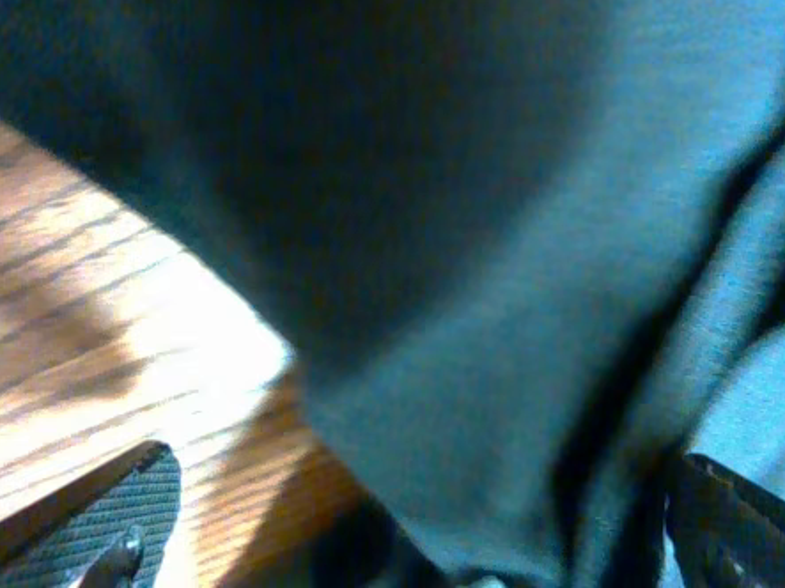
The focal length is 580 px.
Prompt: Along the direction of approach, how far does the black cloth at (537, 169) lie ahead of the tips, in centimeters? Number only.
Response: 1.5

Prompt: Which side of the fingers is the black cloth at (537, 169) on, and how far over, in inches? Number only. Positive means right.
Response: +0.7

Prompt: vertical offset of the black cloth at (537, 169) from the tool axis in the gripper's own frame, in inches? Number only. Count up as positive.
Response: +1.9

